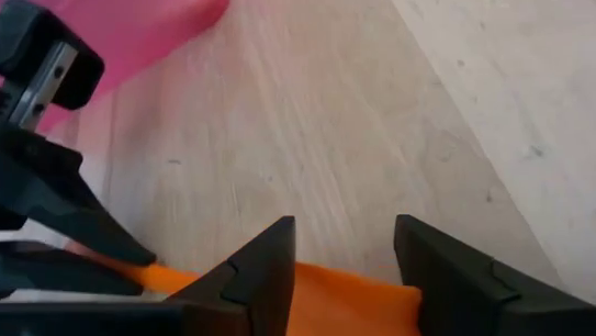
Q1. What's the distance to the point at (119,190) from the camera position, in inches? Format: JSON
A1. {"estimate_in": 7.8}

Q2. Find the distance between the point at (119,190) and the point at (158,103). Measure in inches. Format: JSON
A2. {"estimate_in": 2.1}

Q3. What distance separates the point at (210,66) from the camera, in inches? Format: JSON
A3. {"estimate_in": 7.3}

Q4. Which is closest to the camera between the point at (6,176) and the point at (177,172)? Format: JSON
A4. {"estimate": "point at (6,176)"}

